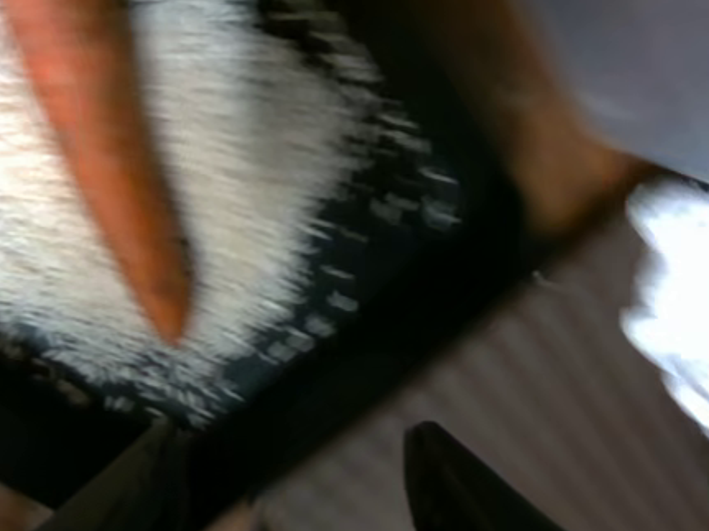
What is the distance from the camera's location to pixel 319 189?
0.19 meters

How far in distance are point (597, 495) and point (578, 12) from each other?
267mm

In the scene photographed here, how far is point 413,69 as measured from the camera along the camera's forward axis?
0.18 metres

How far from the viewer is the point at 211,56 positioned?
0.527ft

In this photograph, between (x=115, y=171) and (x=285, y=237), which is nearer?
(x=115, y=171)

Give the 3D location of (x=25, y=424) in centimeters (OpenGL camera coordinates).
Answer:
(-12.0, -5.9, -18.2)

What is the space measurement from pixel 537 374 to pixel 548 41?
15.0 centimetres

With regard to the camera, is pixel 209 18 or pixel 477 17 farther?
pixel 477 17

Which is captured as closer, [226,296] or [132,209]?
[132,209]

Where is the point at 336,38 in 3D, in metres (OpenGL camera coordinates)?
(-0.006, 0.073, -0.171)

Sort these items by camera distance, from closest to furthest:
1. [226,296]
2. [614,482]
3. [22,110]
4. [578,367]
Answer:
[22,110], [226,296], [578,367], [614,482]

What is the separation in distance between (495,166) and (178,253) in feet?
0.41

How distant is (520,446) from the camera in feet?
0.94

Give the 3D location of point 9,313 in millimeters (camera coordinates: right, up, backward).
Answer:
(-120, -17, -173)

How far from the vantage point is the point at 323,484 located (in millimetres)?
257

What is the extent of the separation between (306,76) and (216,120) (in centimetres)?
3.3

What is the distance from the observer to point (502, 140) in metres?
0.21

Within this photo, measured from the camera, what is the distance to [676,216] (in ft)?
0.77

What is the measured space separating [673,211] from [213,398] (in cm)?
20.3

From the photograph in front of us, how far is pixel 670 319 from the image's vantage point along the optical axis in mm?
260

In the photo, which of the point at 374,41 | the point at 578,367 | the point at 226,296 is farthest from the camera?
the point at 578,367

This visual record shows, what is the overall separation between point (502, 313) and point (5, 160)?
0.20m

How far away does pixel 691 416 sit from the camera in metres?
0.32
